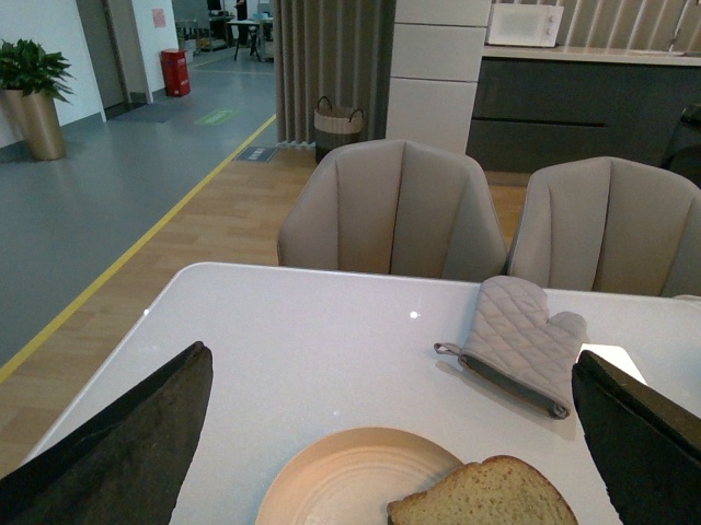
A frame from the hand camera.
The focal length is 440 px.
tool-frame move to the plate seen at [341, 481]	left by 17 millimeters, down by 337 millimeters and forward by 196 millimeters
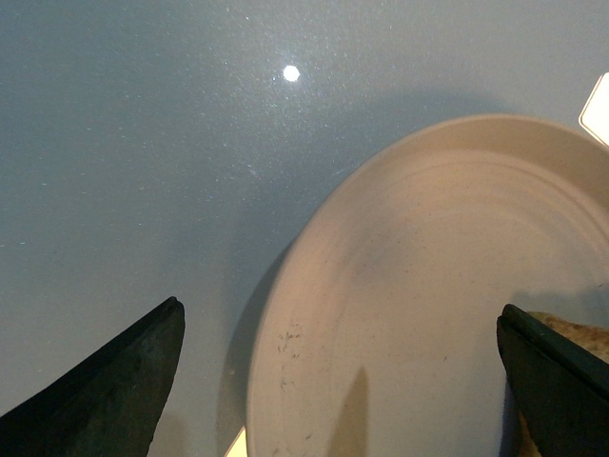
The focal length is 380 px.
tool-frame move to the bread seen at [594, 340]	right by 112 millimeters, down by 47 millimeters and forward by 36 millimeters
